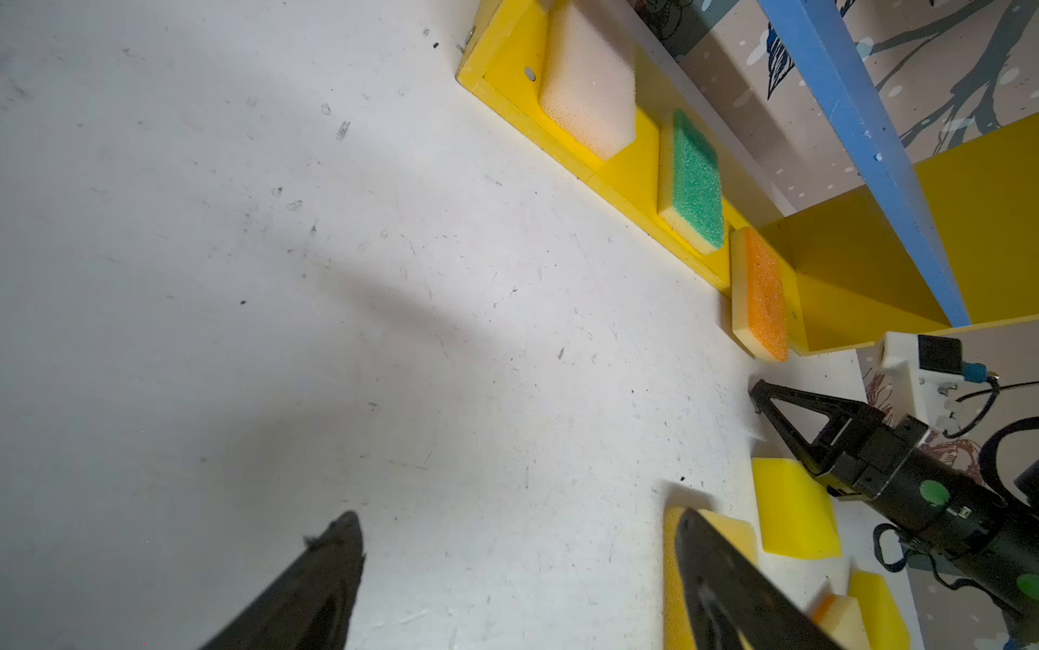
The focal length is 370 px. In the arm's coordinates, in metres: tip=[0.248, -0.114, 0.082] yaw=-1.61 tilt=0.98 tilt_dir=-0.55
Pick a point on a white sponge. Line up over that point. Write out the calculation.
White sponge: at (590, 55)
Where the gripper would land: (405, 502)
Error right in the image ≈ 0.088 m
Error up in the image ≈ 0.262 m
Image right, in the arm's axes = (cos(yaw), sin(yaw)) = (cos(-1.61), sin(-1.61)) = (-0.039, -0.999)
Image up, in the arm's axes = (-sin(yaw), cos(yaw)) = (0.999, -0.039)
Move = error right × image right + error up × image up = 0.088 × (-0.039, -0.999) + 0.262 × (0.999, -0.039) = (0.258, -0.098) m
New position = tip + move = (0.248, -0.114) + (0.258, -0.098) = (0.506, -0.212) m
Distance to move = √(0.258² + (-0.098)²) = 0.276 m
Lined up already (within 0.02 m)? 0.276 ≥ 0.02, so no
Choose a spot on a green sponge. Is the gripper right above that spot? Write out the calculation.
Green sponge: at (690, 181)
Where the gripper would land: (405, 502)
Error right in the image ≈ 0.219 m
Error up in the image ≈ 0.229 m
Image right, in the arm's axes = (cos(yaw), sin(yaw)) = (cos(-1.61), sin(-1.61)) = (-0.039, -0.999)
Image up, in the arm's axes = (-sin(yaw), cos(yaw)) = (0.999, -0.039)
Move = error right × image right + error up × image up = 0.219 × (-0.039, -0.999) + 0.229 × (0.999, -0.039) = (0.220, -0.228) m
New position = tip + move = (0.248, -0.114) + (0.220, -0.228) = (0.468, -0.342) m
Distance to move = √(0.220² + (-0.228)²) = 0.317 m
Lined up (within 0.02 m)? 0.317 ≥ 0.02, so no
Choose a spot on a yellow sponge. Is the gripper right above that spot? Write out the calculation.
Yellow sponge: at (795, 504)
Where the gripper would land: (405, 502)
Error right in the image ≈ 0.312 m
Error up in the image ≈ -0.019 m
Image right, in the arm's axes = (cos(yaw), sin(yaw)) = (cos(-1.61), sin(-1.61)) = (-0.039, -0.999)
Image up, in the arm's axes = (-sin(yaw), cos(yaw)) = (0.999, -0.039)
Move = error right × image right + error up × image up = 0.312 × (-0.039, -0.999) + (-0.019) × (0.999, -0.039) = (-0.031, -0.311) m
New position = tip + move = (0.248, -0.114) + (-0.031, -0.311) = (0.217, -0.425) m
Distance to move = √((-0.031)² + (-0.311)²) = 0.313 m
Lined up (within 0.02 m)? 0.313 ≥ 0.02, so no
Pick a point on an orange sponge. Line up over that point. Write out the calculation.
Orange sponge: at (759, 303)
Where the gripper would land: (405, 502)
Error right in the image ≈ 0.325 m
Error up in the image ≈ 0.147 m
Image right, in the arm's axes = (cos(yaw), sin(yaw)) = (cos(-1.61), sin(-1.61)) = (-0.039, -0.999)
Image up, in the arm's axes = (-sin(yaw), cos(yaw)) = (0.999, -0.039)
Move = error right × image right + error up × image up = 0.325 × (-0.039, -0.999) + 0.147 × (0.999, -0.039) = (0.134, -0.330) m
New position = tip + move = (0.248, -0.114) + (0.134, -0.330) = (0.382, -0.444) m
Distance to move = √(0.134² + (-0.330)²) = 0.356 m
Lined up already (within 0.02 m)? 0.356 ≥ 0.02, so no
